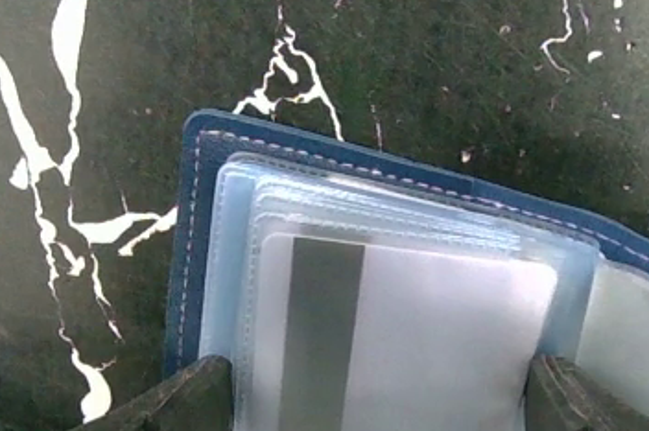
sideways offset of the card holder seen at (x=198, y=153) from fingertips: 0.036 m to the left
